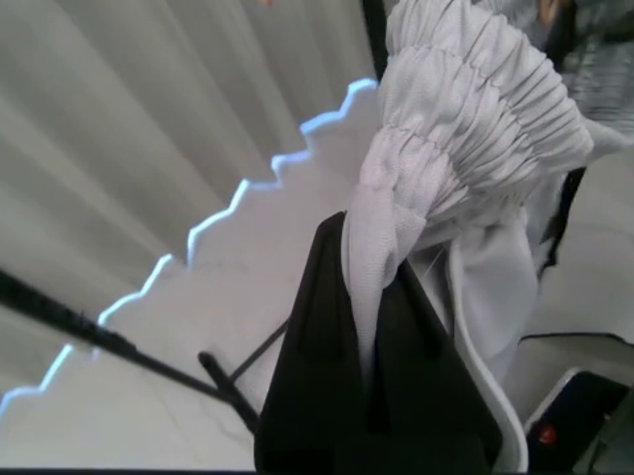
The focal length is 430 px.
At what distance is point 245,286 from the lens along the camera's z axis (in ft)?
4.451

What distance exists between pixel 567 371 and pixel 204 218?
1165 mm

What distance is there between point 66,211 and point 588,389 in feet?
4.190

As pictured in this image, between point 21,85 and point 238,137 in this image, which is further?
point 238,137

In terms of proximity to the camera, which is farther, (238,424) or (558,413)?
(238,424)

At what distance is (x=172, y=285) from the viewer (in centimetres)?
143.9

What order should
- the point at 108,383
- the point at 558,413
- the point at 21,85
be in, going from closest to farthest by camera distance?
the point at 558,413 → the point at 21,85 → the point at 108,383

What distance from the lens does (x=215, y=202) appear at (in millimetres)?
1495

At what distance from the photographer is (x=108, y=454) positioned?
46.39 inches

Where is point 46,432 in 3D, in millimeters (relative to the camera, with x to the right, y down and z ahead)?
(-810, 585, 1269)

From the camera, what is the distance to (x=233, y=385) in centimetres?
117.7

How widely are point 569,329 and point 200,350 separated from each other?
992 mm

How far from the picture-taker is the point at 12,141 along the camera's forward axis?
0.997 m

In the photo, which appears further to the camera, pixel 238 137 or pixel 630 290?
pixel 238 137

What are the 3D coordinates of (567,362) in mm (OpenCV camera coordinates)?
(446, 223, 764)

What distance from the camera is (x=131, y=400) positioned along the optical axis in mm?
1250

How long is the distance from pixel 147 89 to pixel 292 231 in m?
0.599

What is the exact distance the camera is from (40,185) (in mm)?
1089

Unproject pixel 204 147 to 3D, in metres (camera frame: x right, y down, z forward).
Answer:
(-0.356, -0.285, 1.355)

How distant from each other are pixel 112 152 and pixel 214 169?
0.337 metres

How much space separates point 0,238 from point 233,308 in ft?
2.107

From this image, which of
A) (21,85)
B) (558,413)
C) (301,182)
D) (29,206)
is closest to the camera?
(558,413)

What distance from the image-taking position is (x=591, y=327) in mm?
1002
